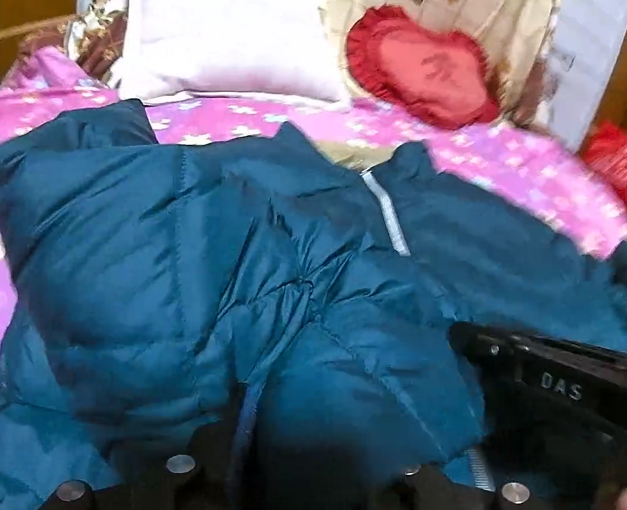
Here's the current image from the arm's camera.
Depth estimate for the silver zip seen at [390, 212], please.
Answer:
323 mm
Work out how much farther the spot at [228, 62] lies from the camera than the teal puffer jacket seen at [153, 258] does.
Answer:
405 mm
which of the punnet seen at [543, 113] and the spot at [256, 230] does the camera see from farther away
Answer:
I'd need a view that shows the punnet, and this one doesn't.
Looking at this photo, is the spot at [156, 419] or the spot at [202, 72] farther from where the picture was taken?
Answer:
The spot at [202, 72]
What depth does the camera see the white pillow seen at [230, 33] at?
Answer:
544 mm
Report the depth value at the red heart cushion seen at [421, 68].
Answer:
807 mm
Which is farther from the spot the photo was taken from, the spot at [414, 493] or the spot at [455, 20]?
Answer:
The spot at [455, 20]
